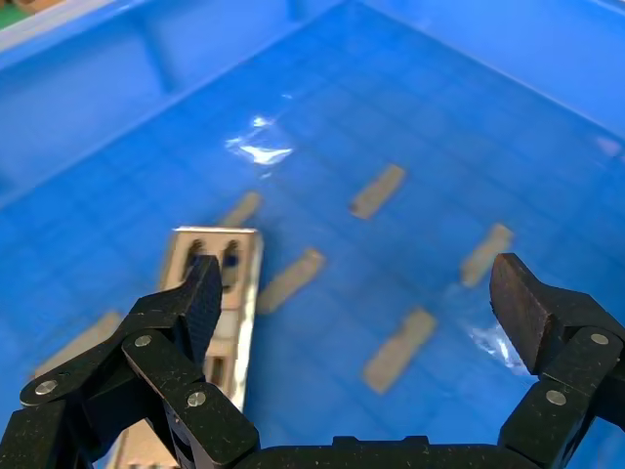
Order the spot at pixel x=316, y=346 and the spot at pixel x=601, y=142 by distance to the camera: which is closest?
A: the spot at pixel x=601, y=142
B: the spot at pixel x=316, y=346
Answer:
B: the spot at pixel x=316, y=346
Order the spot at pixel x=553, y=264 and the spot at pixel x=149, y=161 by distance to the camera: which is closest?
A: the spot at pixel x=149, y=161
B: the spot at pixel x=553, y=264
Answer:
B: the spot at pixel x=553, y=264
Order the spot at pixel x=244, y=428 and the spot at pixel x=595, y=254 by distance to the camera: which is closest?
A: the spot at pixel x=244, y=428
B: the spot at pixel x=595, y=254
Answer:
A: the spot at pixel x=244, y=428
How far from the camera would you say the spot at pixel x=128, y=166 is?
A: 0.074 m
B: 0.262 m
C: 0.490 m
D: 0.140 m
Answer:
B: 0.262 m
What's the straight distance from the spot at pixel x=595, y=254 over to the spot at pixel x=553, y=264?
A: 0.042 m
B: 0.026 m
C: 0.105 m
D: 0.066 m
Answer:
B: 0.026 m
